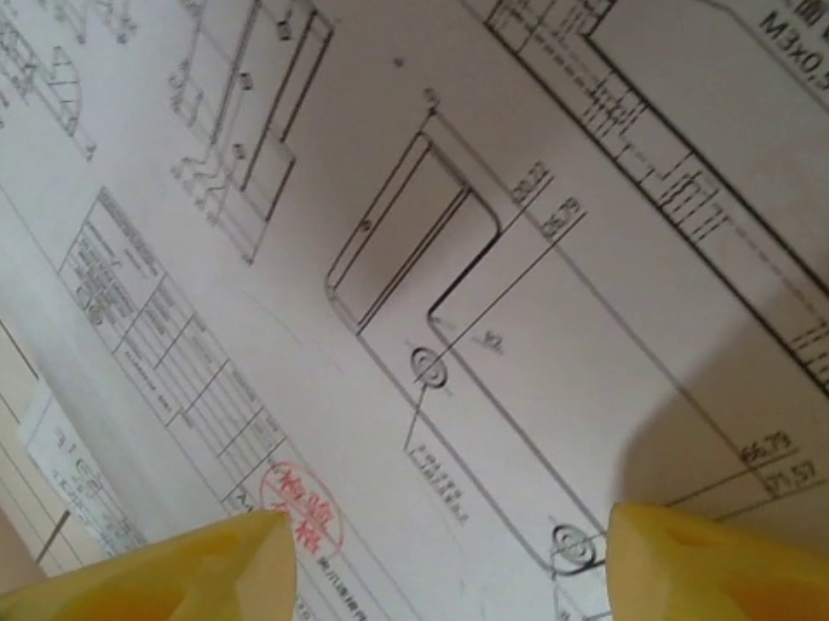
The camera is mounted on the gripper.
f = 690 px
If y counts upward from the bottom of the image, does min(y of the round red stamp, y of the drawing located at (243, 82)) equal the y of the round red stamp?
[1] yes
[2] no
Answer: 1
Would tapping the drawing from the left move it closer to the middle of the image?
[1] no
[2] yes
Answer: 2
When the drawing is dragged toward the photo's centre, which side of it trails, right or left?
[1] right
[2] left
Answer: 2
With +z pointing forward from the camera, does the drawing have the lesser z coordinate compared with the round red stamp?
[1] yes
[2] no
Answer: 1
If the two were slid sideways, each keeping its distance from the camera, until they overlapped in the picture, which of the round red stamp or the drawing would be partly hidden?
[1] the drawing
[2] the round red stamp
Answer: 2
